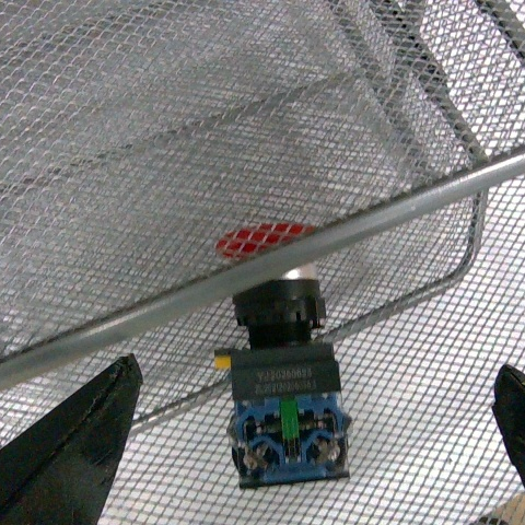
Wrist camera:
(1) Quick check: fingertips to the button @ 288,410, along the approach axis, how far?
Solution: Roughly 0.013m ahead of the tips.
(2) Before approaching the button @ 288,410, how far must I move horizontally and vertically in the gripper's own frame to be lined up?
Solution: Go 0.004m left and 0.031m down.
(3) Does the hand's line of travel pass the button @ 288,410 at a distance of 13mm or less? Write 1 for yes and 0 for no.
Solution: 0
